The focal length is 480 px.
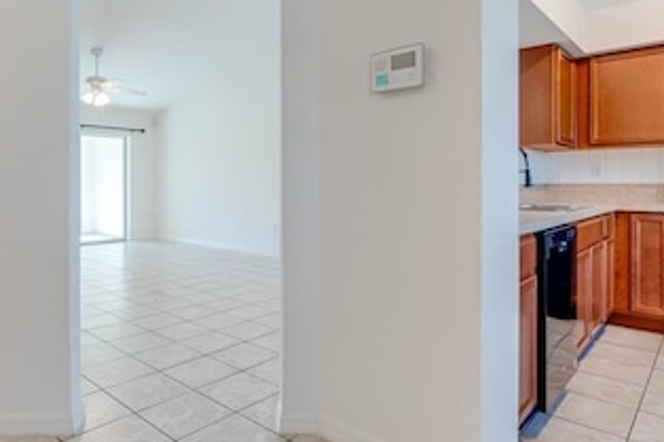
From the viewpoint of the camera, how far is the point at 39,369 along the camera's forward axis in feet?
6.45

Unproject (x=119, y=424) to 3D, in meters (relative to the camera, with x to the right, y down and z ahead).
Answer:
(-0.97, 0.90, 2.09)

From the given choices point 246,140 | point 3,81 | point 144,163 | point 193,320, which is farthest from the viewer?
point 144,163

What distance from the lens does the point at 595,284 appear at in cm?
318

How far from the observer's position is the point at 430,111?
1712 millimetres

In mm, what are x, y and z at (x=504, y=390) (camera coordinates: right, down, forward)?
(520, 523, 1639)

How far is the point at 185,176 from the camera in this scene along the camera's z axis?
8016mm

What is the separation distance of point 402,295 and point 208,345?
177cm

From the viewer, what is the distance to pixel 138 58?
18.8 feet

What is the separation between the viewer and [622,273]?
12.4 feet

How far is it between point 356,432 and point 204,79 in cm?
609

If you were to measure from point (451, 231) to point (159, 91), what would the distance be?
676 centimetres

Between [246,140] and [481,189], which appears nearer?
[481,189]

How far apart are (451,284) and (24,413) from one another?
1.86m

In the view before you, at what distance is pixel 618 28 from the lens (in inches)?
151

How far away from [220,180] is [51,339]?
18.4 ft

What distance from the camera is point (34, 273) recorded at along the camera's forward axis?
194 cm

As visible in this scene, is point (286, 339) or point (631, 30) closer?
point (286, 339)

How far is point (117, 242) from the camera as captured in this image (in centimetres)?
813

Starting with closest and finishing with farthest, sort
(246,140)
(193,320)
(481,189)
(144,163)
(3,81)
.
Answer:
(481,189) → (3,81) → (193,320) → (246,140) → (144,163)

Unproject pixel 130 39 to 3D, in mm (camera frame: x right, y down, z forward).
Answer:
(-2351, -2099, 5055)

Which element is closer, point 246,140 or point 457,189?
point 457,189

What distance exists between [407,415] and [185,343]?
1803 millimetres
